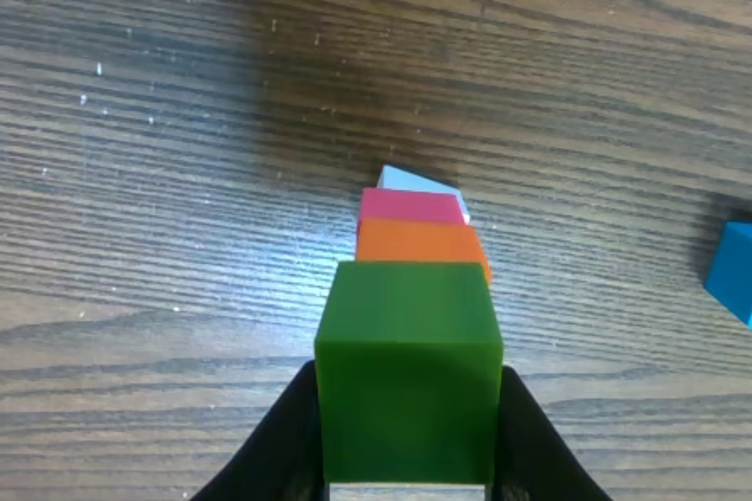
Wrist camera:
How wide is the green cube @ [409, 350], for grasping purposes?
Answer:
~25 mm.
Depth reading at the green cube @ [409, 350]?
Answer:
~74 mm.
